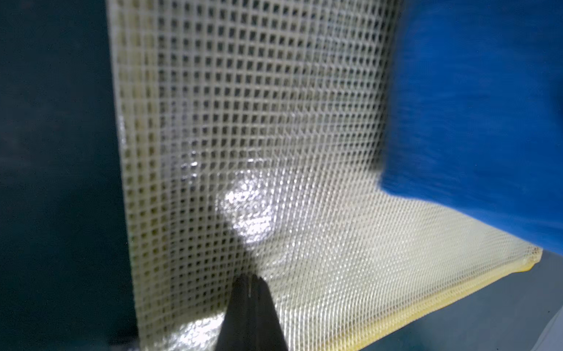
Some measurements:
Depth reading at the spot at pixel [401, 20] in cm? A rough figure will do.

8

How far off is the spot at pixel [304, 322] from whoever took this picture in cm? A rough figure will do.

12

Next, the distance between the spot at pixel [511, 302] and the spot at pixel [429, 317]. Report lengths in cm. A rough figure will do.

17

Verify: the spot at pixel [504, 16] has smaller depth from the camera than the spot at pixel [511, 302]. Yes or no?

yes

